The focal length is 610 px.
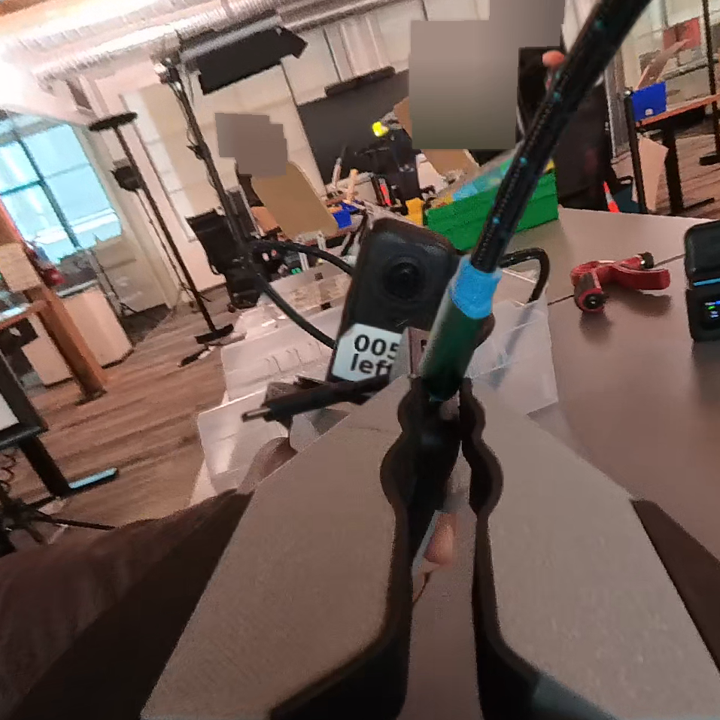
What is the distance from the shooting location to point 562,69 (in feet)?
0.32

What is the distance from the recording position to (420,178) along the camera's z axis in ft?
16.15

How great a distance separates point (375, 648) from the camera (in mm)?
68

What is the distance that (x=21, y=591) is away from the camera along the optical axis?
0.37 m

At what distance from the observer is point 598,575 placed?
0.244 ft

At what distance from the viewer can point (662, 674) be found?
0.06 metres

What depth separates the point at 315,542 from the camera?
0.281 feet

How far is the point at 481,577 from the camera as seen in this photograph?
0.08 metres
